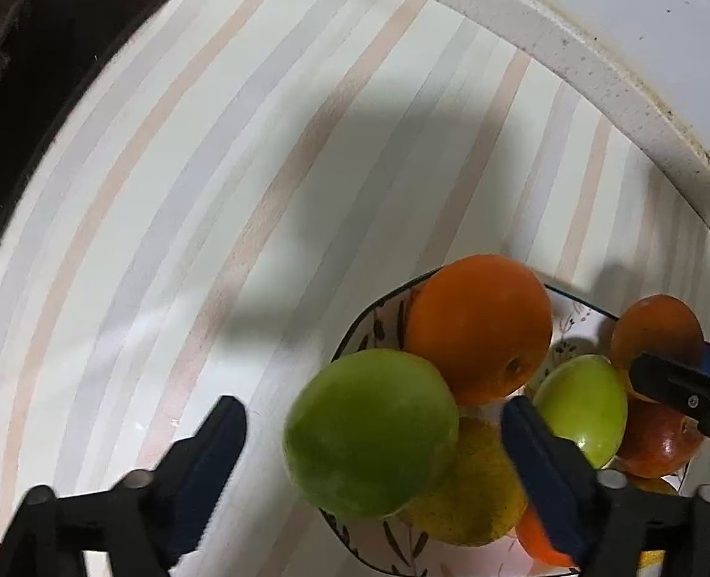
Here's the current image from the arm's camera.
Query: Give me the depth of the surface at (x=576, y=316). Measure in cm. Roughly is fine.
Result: 18 cm
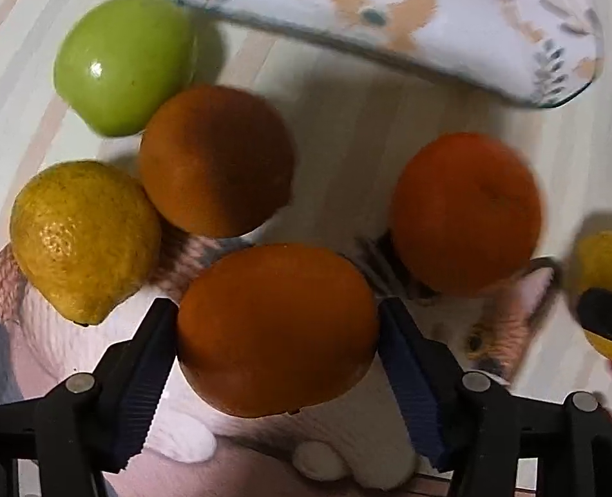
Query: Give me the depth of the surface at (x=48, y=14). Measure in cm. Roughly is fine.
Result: 15 cm
